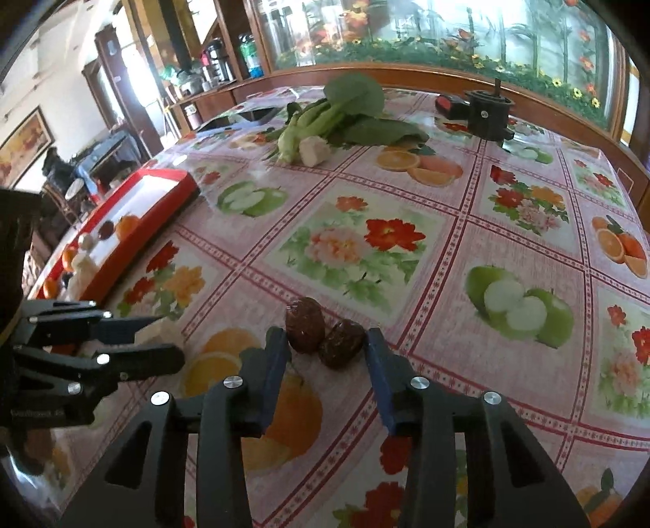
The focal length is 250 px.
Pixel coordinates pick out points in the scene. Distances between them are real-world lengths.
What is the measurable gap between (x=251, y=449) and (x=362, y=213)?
172 millimetres

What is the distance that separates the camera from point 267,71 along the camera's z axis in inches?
42.02

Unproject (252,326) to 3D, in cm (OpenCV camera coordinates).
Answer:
(-4.3, 3.4, 14.4)

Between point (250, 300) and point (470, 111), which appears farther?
point (470, 111)

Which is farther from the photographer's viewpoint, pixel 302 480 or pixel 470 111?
pixel 470 111

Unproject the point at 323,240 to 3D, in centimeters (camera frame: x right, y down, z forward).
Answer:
(0.0, -2.1, 17.4)

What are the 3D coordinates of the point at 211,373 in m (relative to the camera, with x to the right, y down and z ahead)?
(-0.066, 0.061, 0.128)

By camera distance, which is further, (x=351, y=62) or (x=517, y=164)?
(x=351, y=62)

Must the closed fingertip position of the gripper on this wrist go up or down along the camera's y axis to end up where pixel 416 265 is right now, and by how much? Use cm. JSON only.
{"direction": "up", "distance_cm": 3.9}

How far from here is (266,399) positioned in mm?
75

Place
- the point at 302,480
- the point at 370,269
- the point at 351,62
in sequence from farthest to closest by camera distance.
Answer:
the point at 351,62 → the point at 370,269 → the point at 302,480

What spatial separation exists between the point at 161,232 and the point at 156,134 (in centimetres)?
386.6

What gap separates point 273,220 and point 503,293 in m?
0.18

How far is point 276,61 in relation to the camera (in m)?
1.03

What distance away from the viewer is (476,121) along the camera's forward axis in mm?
239

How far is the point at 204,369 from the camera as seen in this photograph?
130 millimetres

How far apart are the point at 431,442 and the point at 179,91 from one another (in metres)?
2.15

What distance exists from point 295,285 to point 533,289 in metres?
0.16

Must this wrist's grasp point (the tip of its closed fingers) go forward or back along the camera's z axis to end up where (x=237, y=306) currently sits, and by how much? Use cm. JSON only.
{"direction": "forward", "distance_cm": 2.5}

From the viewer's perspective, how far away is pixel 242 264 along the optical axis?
17.5cm

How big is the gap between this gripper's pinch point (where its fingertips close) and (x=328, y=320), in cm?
1.3

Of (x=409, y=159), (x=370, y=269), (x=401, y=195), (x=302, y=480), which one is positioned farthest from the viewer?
(x=409, y=159)

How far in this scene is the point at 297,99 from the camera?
0.42 m

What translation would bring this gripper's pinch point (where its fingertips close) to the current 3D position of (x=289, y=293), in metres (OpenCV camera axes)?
(-0.023, -0.022, 0.024)

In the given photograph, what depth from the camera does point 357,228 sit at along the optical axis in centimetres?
17.6

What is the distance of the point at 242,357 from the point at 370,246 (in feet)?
0.35

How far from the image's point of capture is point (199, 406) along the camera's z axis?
0.222 feet
